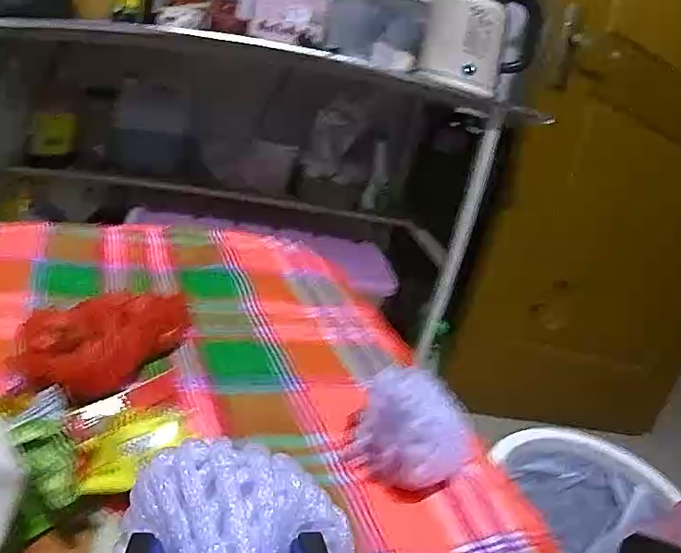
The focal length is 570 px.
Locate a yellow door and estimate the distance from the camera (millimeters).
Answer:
[654,127], 1158 millimeters

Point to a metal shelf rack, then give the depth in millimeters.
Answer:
[142, 41], 853 millimeters

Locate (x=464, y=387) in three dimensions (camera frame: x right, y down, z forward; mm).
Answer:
(301, 256, 1329)

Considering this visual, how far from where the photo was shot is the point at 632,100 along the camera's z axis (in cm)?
112.4

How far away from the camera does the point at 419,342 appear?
1.156 m

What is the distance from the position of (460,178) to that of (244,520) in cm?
124.5

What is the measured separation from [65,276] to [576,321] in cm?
123.0

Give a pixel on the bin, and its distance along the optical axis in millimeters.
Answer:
[597, 495], 475 millimeters

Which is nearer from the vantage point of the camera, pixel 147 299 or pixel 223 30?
pixel 147 299

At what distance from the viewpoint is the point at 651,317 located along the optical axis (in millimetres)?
1386

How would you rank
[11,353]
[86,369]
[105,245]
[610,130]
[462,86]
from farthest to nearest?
1. [610,130]
2. [462,86]
3. [105,245]
4. [11,353]
5. [86,369]

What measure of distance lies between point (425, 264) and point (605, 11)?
2.375ft

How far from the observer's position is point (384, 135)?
4.248 feet

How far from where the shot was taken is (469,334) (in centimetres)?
127.4

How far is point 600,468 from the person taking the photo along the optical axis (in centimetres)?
47.3

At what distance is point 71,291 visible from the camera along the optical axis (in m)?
0.377

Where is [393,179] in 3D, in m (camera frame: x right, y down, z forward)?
(0.131, -0.233, 1.350)

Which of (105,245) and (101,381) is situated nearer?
(101,381)

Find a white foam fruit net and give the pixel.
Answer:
(229, 543)

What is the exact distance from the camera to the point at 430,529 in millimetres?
256

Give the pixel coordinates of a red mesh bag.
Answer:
(99, 332)

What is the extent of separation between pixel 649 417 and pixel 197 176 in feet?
4.740
